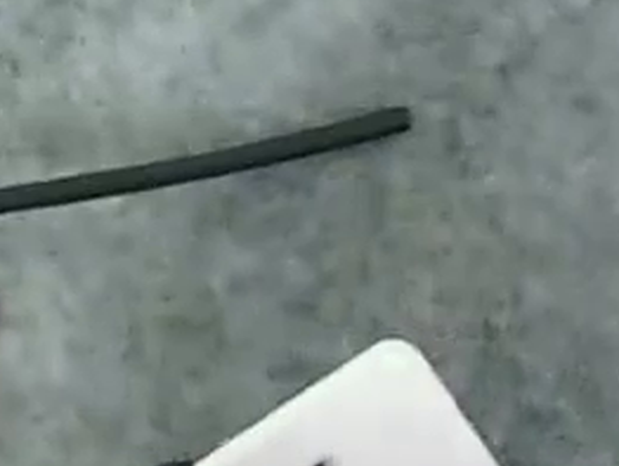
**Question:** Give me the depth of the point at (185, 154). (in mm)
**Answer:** I'd estimate 149 mm.

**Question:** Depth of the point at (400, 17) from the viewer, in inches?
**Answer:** Roughly 5.9 in.

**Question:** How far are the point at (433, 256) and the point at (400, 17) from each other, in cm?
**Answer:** It comes to 3.3 cm.

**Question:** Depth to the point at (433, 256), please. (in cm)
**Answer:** Roughly 14.4 cm.

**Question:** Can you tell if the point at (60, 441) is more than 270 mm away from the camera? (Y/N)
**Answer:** N

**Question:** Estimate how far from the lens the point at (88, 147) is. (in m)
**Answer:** It's about 0.150 m away.

